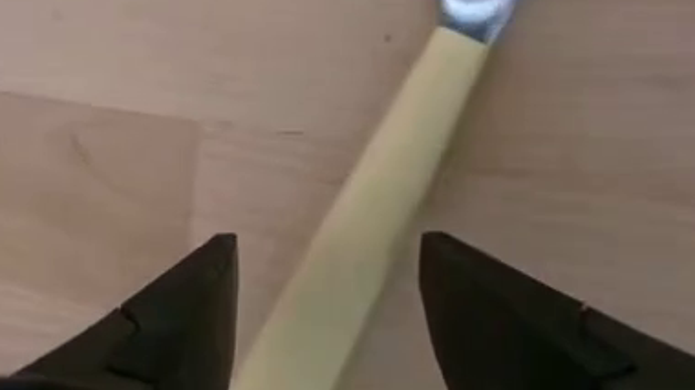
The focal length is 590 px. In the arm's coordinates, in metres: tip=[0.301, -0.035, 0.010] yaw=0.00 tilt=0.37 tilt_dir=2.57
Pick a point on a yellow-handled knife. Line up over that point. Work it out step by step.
Yellow-handled knife: pixel (363, 215)
Going straight down, the gripper lands at: (335, 244)
Error right in the image ≈ 0.005 m
Error up in the image ≈ 0.006 m
Image right, in the arm's axes = (cos(yaw), sin(yaw)) = (cos(0.00), sin(0.00)) = (1.000, 0.000)
Image up, in the arm's axes = (-sin(yaw), cos(yaw)) = (0.000, 1.000)
Move = error right × image right + error up × image up = 0.005 × (1.000, 0.000) + 0.006 × (0.000, 1.000) = (0.005, 0.006) m
New position = tip + move = (0.301, -0.035) + (0.005, 0.006) = (0.306, -0.029) m
Length of the move = √(0.005² + 0.006²) = 0.008 m
Already lined up (within 0.02 m)? 0.008 < 0.02, so yes
